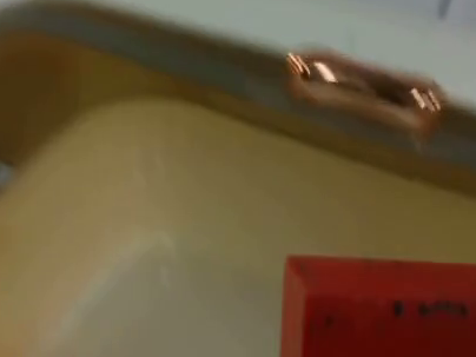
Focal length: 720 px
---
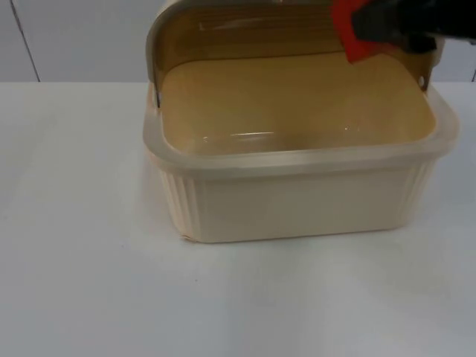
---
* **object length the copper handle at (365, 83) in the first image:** 2 inches.
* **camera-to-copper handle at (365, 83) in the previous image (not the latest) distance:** 9 inches.
